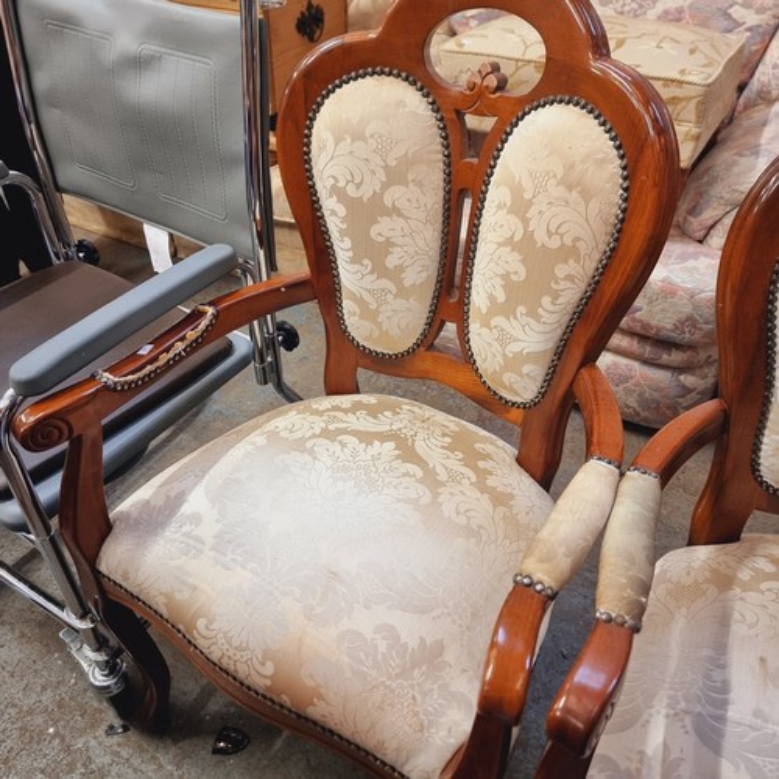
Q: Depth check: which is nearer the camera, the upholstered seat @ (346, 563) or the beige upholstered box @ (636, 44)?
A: upholstered seat
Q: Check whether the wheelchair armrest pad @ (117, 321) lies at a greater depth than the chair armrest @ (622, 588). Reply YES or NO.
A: YES.
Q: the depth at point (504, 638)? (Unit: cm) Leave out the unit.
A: 85.0
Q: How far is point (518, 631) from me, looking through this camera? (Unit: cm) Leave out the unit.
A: 85.2
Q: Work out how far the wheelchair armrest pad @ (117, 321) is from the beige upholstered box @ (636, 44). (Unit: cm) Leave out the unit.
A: 111.1
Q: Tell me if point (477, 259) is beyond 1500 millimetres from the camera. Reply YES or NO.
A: NO.
